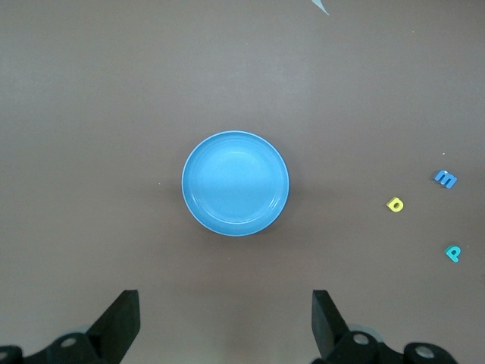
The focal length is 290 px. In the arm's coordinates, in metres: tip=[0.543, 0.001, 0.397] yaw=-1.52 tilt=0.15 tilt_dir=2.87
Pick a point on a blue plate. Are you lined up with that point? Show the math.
Blue plate: pixel (235, 176)
Spot straight below the gripper: (249, 170)
Offset right in the image ≈ -0.027 m
Offset up in the image ≈ -0.010 m
Image right, in the arm's axes = (cos(yaw), sin(yaw)) = (cos(-1.52), sin(-1.52)) = (0.051, -0.999)
Image up, in the arm's axes = (-sin(yaw), cos(yaw)) = (0.999, 0.051)
Move = offset right * image right + offset up * image up = -0.027 * (0.051, -0.999) + (-0.010) * (0.999, 0.051) = (-0.011, 0.026) m
Target = tip + move = (0.543, 0.001) + (-0.011, 0.026) = (0.532, 0.027) m
Length of the move = sqrt((-0.011)^2 + 0.026^2) = 0.028 m
Lined up (within 0.02 m)? 0.028 >= 0.02, so no
